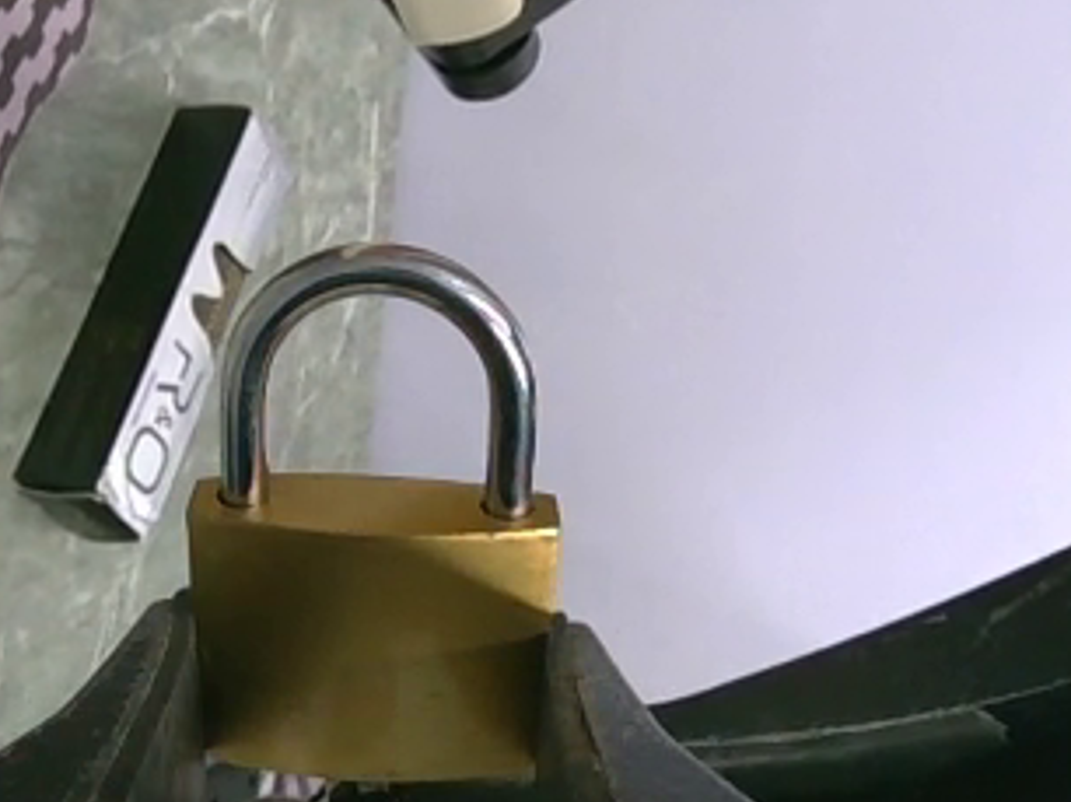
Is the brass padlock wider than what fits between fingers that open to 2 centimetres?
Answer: Yes
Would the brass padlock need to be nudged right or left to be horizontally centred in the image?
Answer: right
